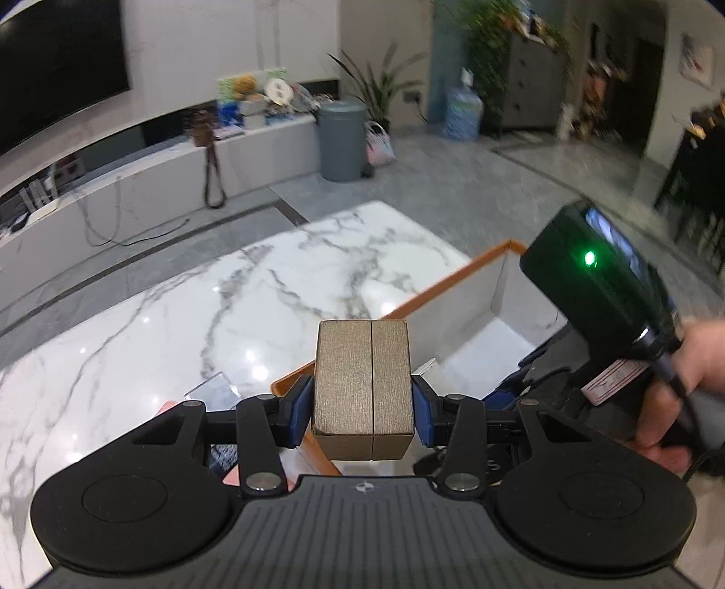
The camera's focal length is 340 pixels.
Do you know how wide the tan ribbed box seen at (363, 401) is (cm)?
around 3.7 centimeters
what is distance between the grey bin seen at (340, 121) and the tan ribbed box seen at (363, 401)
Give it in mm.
around 1614 millimeters
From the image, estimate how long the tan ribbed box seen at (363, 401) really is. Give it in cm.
around 6.1 centimeters
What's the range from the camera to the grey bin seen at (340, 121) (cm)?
around 145.9 centimeters
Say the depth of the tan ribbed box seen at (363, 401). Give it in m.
around 0.126 meters
